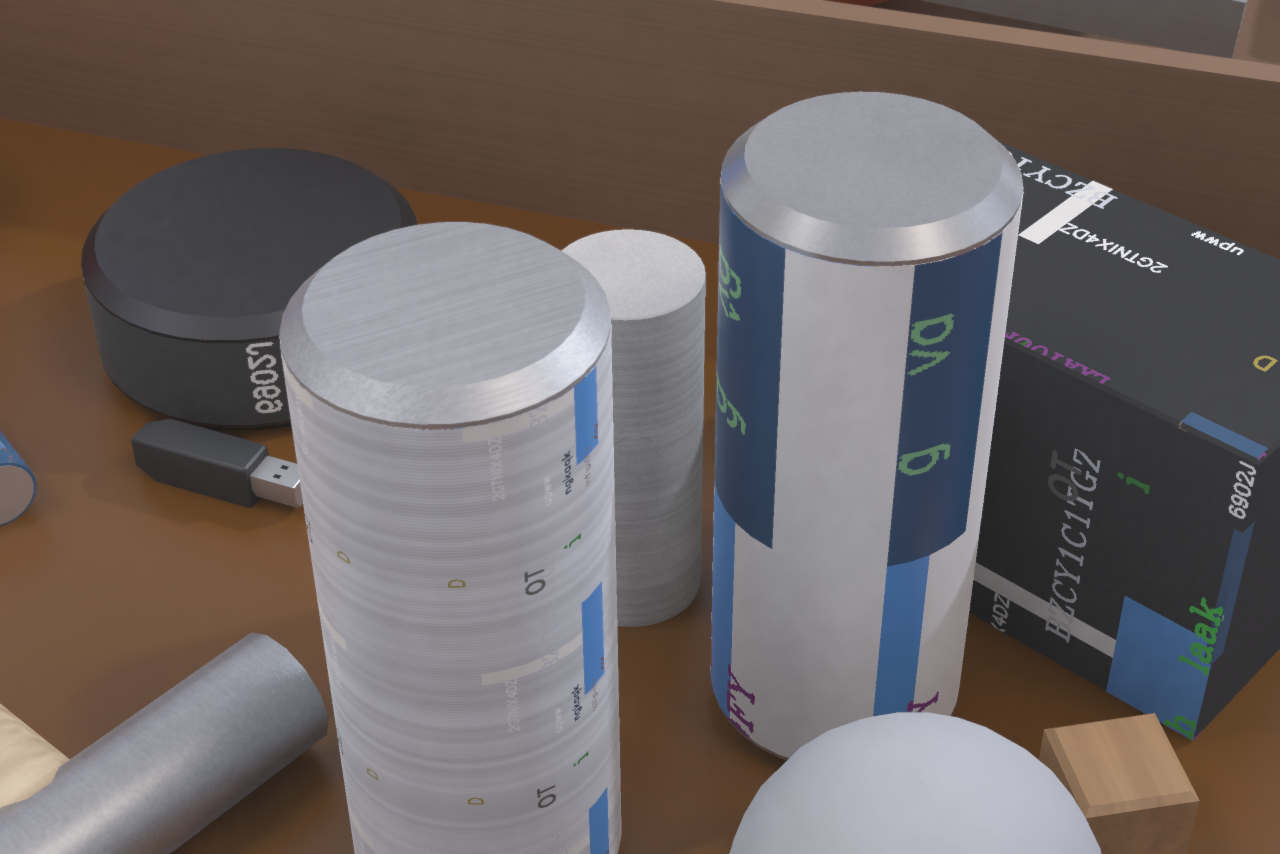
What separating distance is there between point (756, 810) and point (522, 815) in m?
0.04

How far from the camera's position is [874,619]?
0.40 meters

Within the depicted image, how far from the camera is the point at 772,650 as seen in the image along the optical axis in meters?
0.41

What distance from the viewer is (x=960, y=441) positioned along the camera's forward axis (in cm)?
37.5

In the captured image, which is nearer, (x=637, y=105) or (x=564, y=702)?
(x=564, y=702)

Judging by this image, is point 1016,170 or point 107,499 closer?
point 1016,170

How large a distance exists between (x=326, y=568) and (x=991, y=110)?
0.831ft

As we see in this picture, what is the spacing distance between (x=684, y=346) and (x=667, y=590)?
0.215ft

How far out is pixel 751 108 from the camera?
54.8 centimetres

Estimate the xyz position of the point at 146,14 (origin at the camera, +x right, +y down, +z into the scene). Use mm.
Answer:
(-142, -118, 592)

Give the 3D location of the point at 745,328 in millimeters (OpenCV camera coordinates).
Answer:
(19, -17, 366)

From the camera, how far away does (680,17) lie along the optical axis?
538mm

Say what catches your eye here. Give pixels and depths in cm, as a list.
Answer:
- cube (1125, 783): 39.4 cm
- plug (214, 464): 48.7 cm

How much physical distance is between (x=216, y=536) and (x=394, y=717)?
144 mm

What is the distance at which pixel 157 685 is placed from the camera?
44.8 cm

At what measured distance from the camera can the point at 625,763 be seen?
429 millimetres

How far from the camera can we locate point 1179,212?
527mm

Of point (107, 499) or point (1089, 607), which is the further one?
point (107, 499)
